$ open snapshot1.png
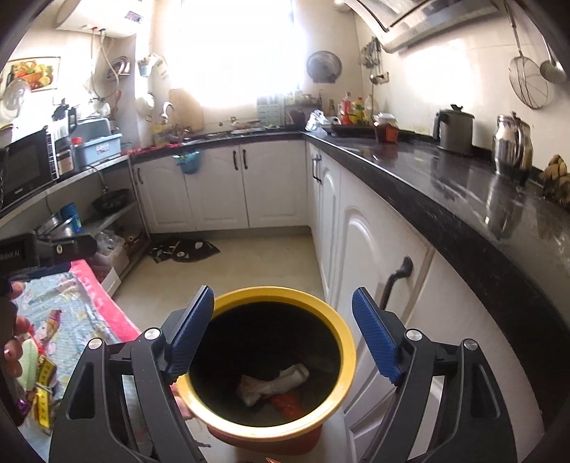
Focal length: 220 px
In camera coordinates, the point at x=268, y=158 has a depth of 130.0 cm.
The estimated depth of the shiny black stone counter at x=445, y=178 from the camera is 18.7 cm.
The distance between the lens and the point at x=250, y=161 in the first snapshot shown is 130.8 cm.
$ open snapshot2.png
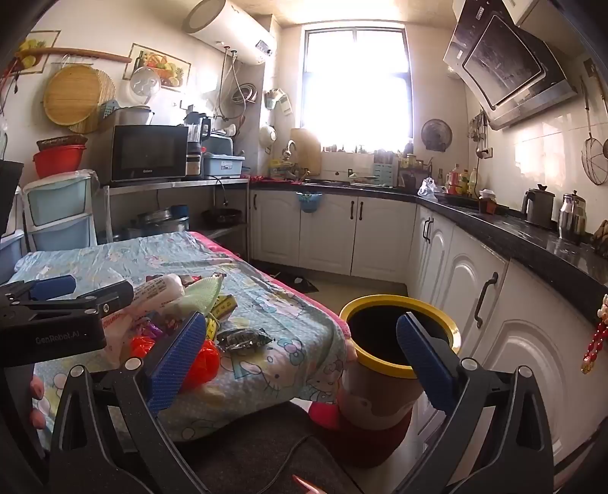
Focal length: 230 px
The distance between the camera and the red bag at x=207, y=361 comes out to 21.1 cm.
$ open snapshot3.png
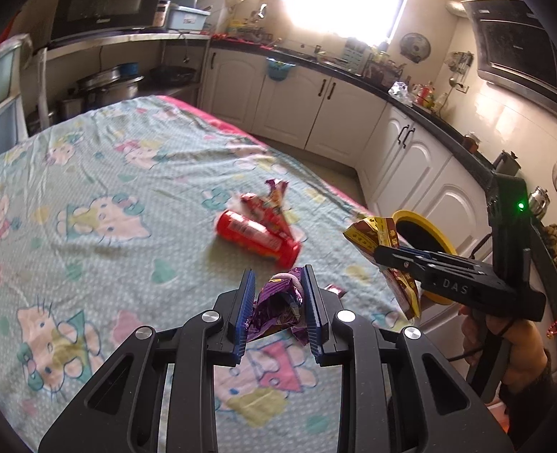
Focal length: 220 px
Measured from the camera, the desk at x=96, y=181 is 22.9 cm away.
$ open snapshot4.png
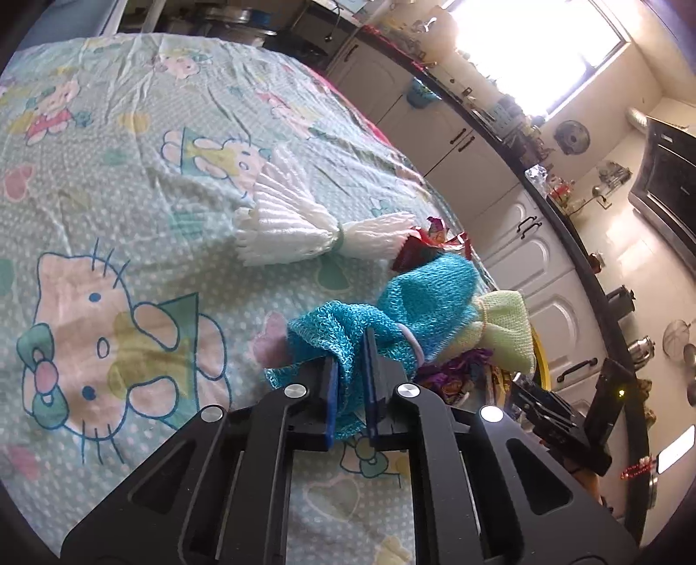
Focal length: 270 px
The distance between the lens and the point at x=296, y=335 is 12.2 cm.
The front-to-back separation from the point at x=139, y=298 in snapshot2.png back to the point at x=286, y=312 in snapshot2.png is 15.2 cm.
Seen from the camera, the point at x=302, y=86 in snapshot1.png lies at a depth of 151.6 cm.
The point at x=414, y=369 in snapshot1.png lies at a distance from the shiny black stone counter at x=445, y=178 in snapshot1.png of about 22.0 cm.
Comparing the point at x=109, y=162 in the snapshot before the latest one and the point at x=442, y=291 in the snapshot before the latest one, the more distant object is the point at x=109, y=162 in the snapshot before the latest one.
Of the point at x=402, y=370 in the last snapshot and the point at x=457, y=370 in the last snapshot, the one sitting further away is the point at x=457, y=370 in the last snapshot.
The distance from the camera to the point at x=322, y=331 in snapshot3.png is 6.9 cm.
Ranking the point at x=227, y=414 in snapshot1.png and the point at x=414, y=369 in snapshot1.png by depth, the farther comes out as the point at x=227, y=414 in snapshot1.png.
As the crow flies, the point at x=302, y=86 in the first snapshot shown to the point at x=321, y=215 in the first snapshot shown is 129.4 cm.
